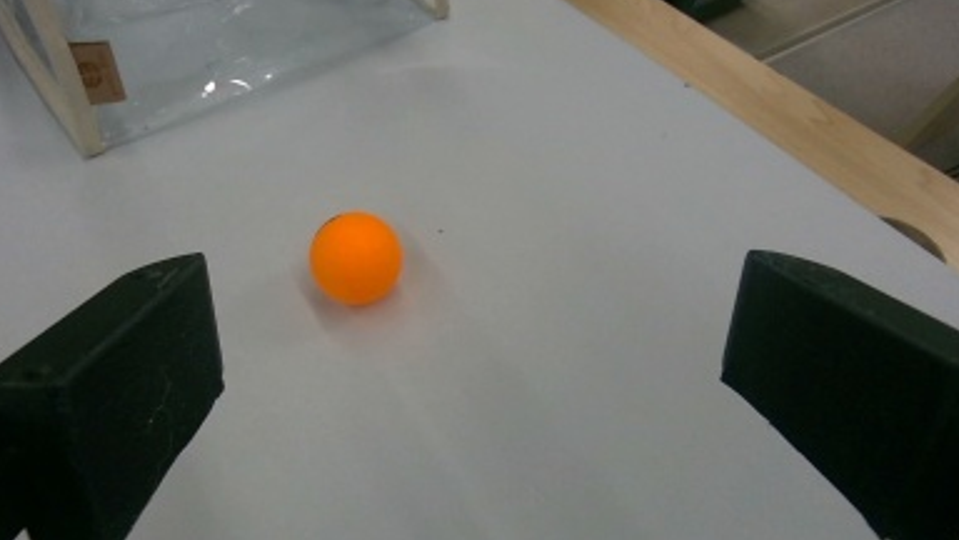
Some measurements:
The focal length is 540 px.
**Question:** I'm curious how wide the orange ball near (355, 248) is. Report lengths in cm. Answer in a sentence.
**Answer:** Measured across, the orange ball near (355, 248) comes to 3.7 centimetres.

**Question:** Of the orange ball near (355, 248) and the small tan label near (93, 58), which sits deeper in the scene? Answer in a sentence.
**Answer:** Between the orange ball near (355, 248) and the small tan label near (93, 58), the more distant from the lens is the small tan label.

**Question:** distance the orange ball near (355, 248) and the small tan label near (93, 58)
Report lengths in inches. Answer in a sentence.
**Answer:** The estimated distance from the small tan label near (93, 58) to the orange ball near (355, 248) is 6.8 inches.

